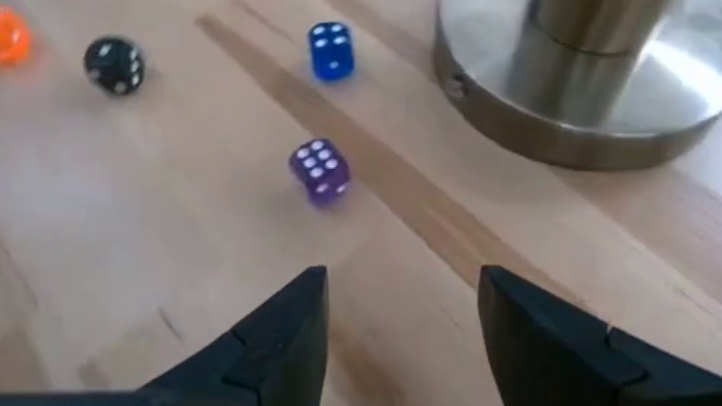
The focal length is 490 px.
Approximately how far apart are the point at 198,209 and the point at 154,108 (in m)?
0.046

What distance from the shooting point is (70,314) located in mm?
133

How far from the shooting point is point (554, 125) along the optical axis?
0.472 feet

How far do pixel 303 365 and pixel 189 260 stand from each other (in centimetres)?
7.4

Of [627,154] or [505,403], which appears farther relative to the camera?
[627,154]

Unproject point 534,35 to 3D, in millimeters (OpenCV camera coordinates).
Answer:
(55, -53, 155)

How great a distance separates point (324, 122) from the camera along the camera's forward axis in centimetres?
16.4

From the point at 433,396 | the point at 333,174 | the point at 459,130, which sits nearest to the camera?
the point at 433,396

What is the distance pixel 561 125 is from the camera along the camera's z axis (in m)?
0.143

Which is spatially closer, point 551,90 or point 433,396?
point 433,396

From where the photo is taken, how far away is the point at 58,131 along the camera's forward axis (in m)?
0.165

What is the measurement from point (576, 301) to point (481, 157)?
5.1cm

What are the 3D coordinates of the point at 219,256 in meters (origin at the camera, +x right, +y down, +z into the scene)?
(-0.040, 0.015, 0.141)

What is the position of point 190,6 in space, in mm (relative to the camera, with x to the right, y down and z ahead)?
(-68, -78, 196)

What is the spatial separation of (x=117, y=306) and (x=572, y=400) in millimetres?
116

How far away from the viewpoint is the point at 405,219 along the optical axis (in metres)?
0.145

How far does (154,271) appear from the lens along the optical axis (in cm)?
13.9

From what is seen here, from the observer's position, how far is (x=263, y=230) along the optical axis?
145mm

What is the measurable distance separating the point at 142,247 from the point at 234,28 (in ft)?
0.305

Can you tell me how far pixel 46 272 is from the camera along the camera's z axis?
0.458 feet

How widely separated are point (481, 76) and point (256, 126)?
0.243ft

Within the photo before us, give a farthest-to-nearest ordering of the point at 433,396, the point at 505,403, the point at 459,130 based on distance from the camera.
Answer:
the point at 459,130, the point at 433,396, the point at 505,403

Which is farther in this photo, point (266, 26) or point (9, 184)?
point (266, 26)
